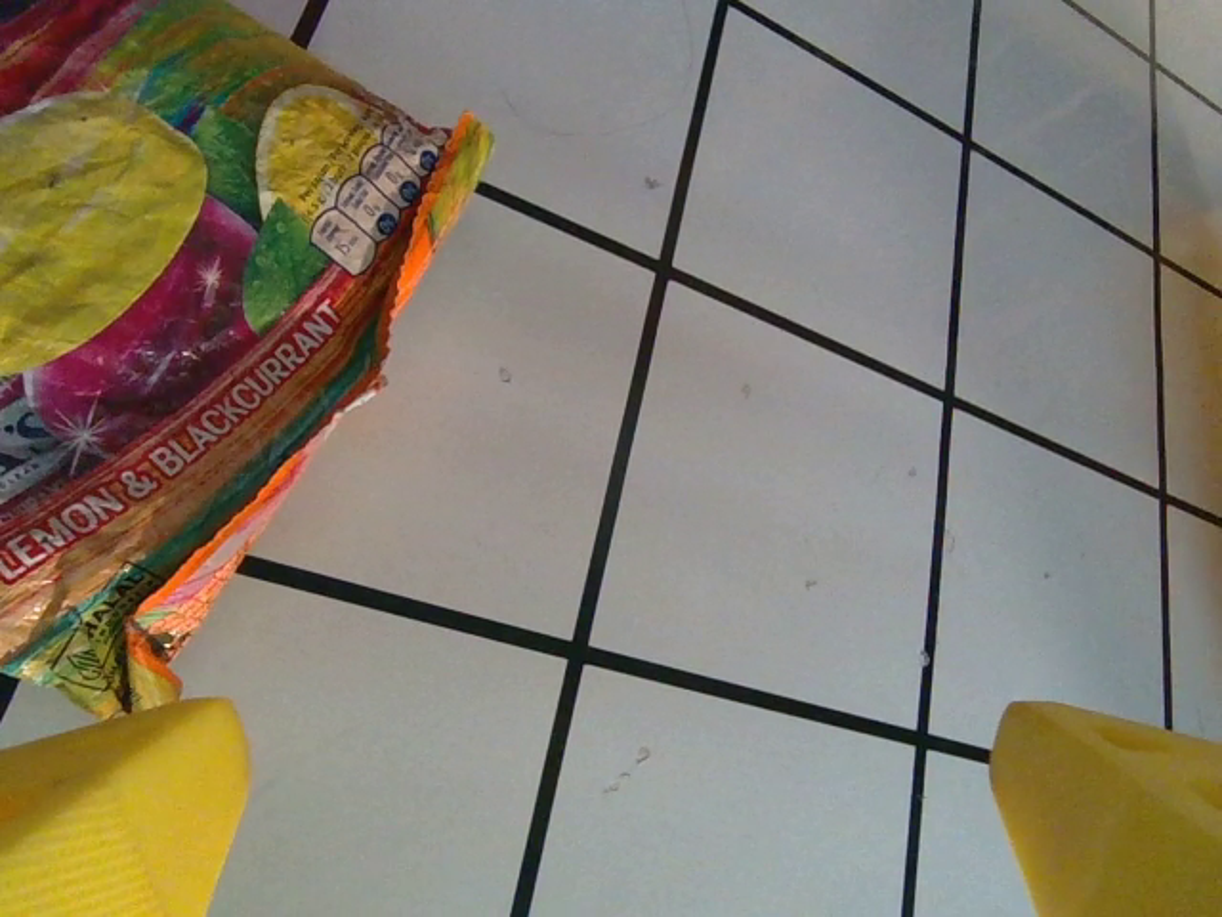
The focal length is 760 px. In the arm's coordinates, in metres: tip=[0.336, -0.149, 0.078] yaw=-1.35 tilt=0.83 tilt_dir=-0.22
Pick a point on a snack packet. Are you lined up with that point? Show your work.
Snack packet: at (170, 325)
Spot straight below the gripper: (473, 710)
Offset right in the image ≈ -0.062 m
Offset up in the image ≈ 0.063 m
Image right, in the arm's axes = (cos(yaw), sin(yaw)) = (cos(-1.35), sin(-1.35)) = (0.219, -0.976)
Image up, in the arm's axes = (-sin(yaw), cos(yaw)) = (0.976, 0.219)
Move = offset right × image right + offset up × image up = -0.062 × (0.219, -0.976) + 0.063 × (0.976, 0.219) = (0.048, 0.074) m
Goal = tip + move = (0.336, -0.149) + (0.048, 0.074) = (0.384, -0.075) m
Distance to move = √(0.048² + 0.074²) = 0.088 m
Lined up (within 0.02 m)? 0.088 ≥ 0.02, so no
